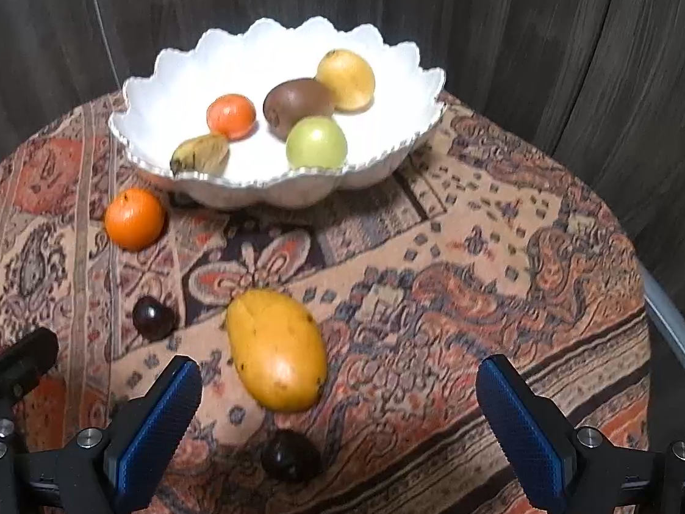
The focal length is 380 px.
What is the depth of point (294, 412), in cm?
18.9
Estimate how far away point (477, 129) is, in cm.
33.8
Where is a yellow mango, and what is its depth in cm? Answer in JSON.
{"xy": [272, 335], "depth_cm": 18.4}
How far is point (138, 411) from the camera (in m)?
0.08
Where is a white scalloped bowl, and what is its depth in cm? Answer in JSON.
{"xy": [168, 104], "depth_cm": 32.0}
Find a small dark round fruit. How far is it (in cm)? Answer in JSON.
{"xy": [290, 459], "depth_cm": 15.8}
